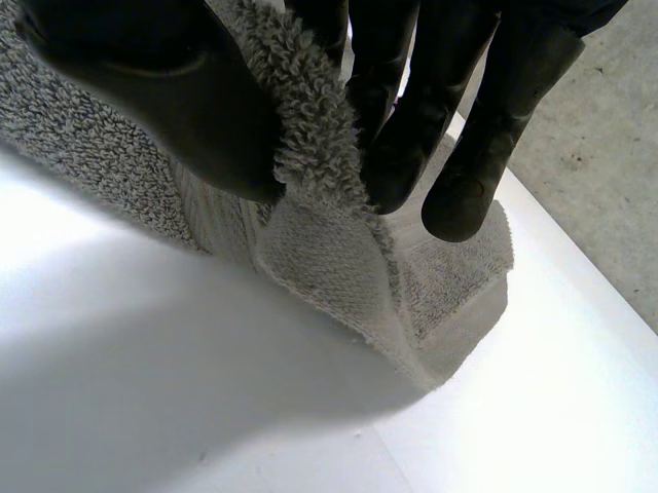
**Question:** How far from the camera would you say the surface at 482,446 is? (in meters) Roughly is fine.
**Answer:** about 0.20 m

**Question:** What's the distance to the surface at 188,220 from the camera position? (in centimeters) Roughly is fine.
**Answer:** about 15 cm

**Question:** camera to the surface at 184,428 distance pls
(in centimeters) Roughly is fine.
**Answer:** about 13 cm

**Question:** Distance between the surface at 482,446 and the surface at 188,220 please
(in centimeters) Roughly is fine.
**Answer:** about 17 cm

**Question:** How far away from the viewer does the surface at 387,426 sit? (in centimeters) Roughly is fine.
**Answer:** about 17 cm

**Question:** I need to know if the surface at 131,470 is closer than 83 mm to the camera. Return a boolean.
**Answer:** false

